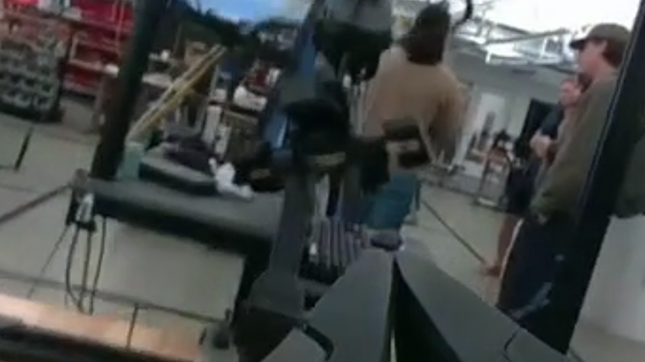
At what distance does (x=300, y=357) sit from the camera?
2.66 inches

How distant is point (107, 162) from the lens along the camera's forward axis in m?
1.24

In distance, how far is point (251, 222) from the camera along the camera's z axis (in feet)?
3.85

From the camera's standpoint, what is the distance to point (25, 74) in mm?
4351

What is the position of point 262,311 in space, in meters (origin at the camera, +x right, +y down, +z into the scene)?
(-0.073, 0.160, 0.761)

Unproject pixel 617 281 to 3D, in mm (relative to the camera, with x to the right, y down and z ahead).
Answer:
(1620, 551, 3338)

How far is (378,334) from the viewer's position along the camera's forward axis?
0.240ft

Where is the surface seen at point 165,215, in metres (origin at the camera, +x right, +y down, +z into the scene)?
(-0.295, 0.064, 1.167)

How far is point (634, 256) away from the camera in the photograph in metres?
3.30

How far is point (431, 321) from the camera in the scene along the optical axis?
78 mm

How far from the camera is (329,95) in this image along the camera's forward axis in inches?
21.65

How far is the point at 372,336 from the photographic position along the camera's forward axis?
0.239ft
